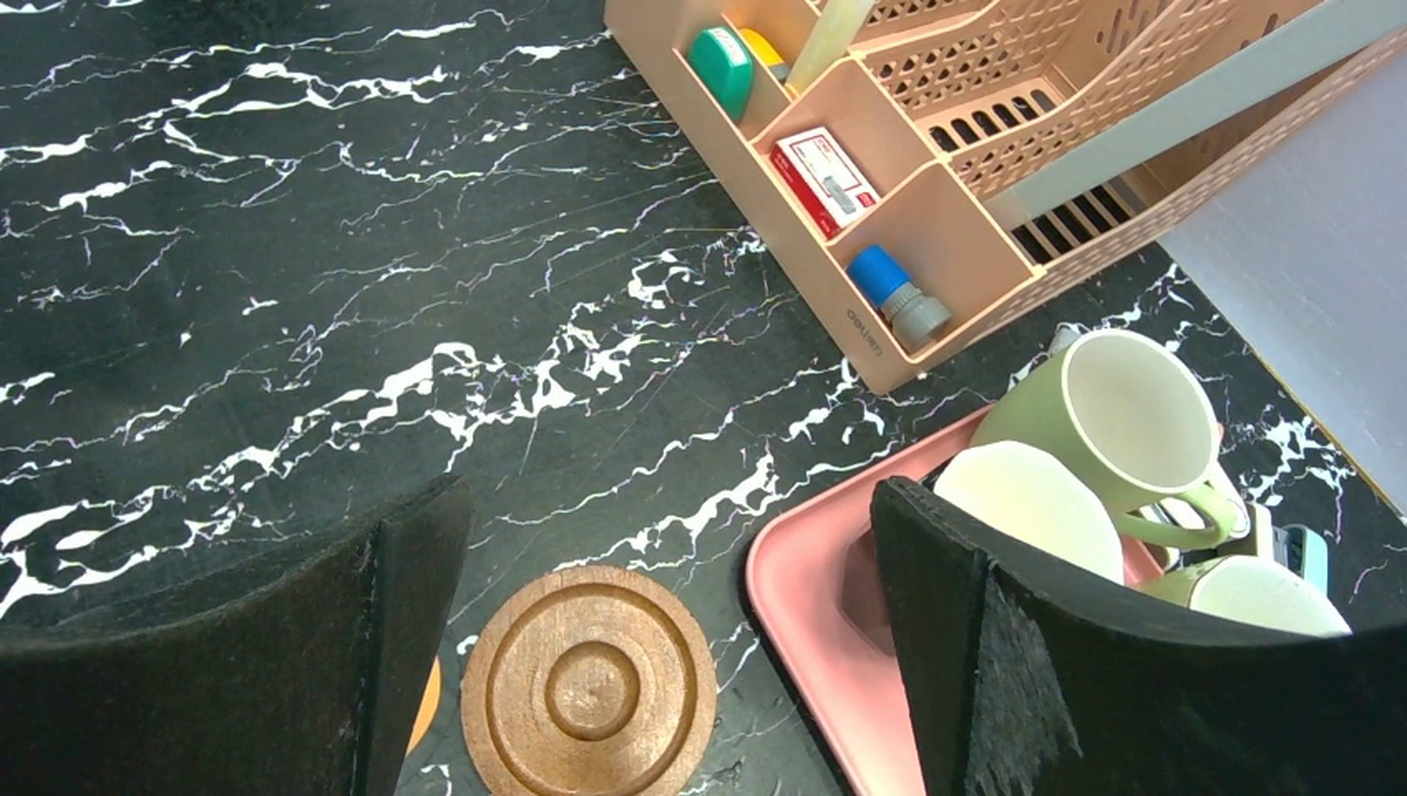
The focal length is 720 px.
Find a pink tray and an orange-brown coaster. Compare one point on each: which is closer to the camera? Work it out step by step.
Pink tray: at (813, 572), depth: about 36.1 cm
Orange-brown coaster: at (588, 692), depth: about 31.3 cm
Compare the depths: 31.3 < 36.1
Answer: orange-brown coaster
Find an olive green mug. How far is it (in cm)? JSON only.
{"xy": [1105, 407], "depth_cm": 34.9}
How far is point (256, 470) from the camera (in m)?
0.324
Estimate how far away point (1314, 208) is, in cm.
46.7
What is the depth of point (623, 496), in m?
0.359
